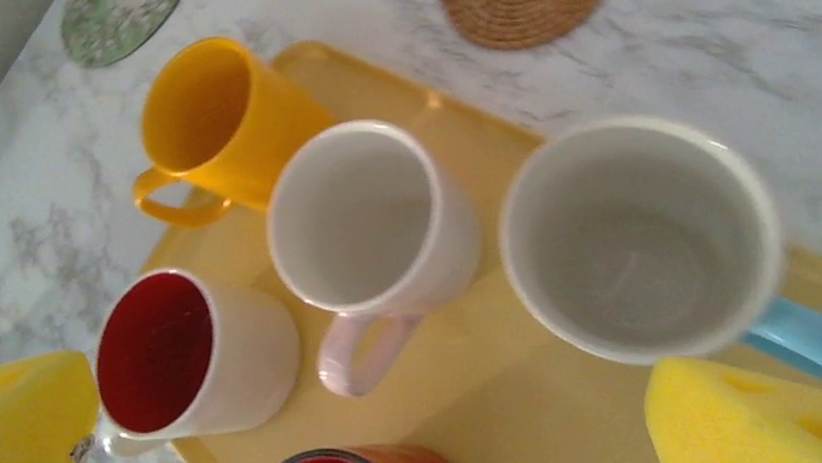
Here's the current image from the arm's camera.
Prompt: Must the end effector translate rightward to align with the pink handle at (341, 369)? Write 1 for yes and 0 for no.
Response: 0

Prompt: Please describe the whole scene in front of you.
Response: A yellow tray on a white and grey marble-patterned surface holds a group of mugs, including a yellow-orange one, a white one with a red inside, one with a pink handle and one with a light blue handle. Part of another mug shows at the bottom edge, between my yellow gripper fingers. Beyond the tray are a round woven brown mat and a round green patterned item.

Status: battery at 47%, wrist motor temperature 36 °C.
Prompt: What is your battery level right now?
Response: My battery is at 47%.

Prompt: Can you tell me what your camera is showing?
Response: I see several mugs in different colours on a yellow tray, which sits on a marble-patterned surface.

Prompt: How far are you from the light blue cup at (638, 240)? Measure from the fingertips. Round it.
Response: 21 centimeters

